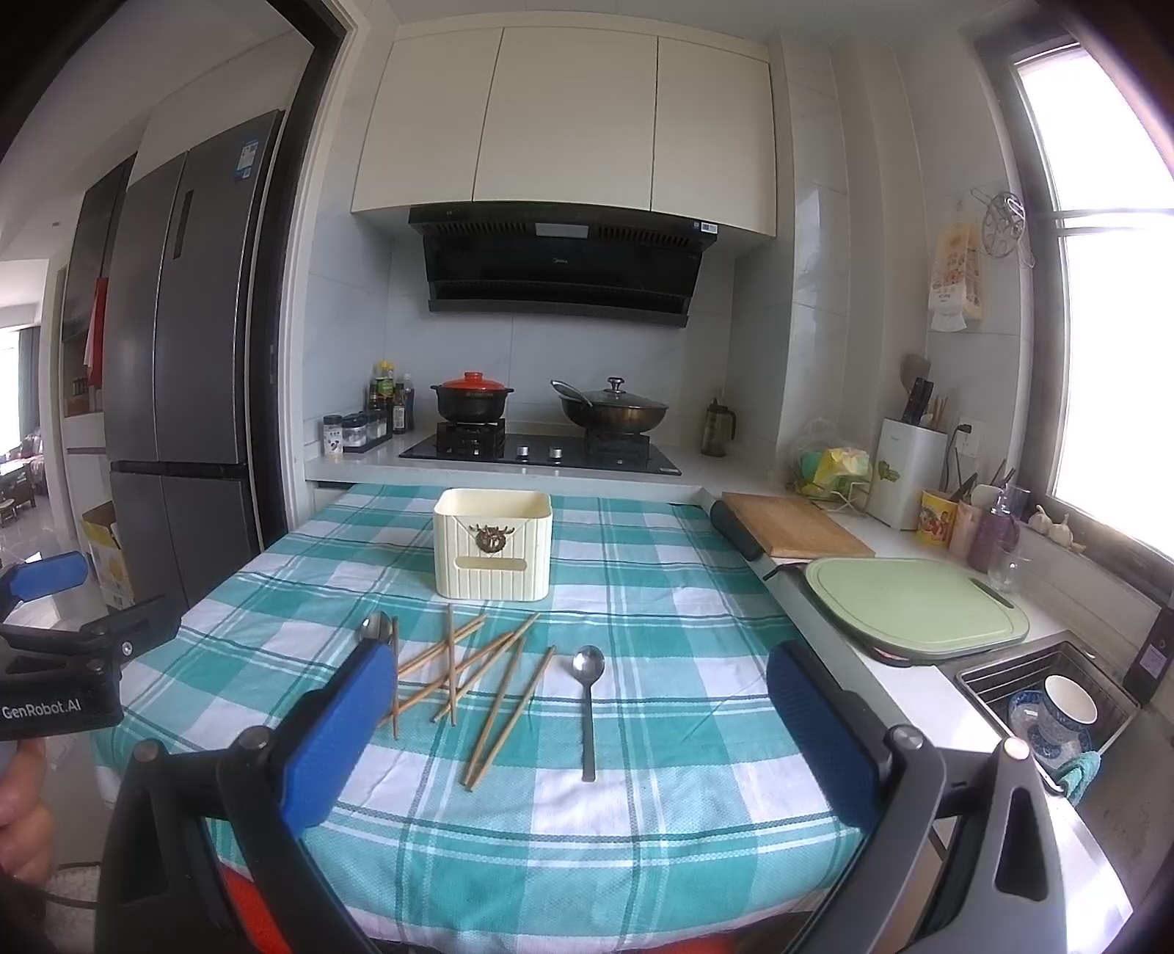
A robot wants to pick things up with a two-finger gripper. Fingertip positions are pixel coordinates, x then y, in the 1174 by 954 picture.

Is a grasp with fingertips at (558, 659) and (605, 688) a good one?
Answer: No

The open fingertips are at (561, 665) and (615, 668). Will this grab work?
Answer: Yes

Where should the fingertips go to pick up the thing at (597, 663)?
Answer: [[566, 662], [612, 669]]

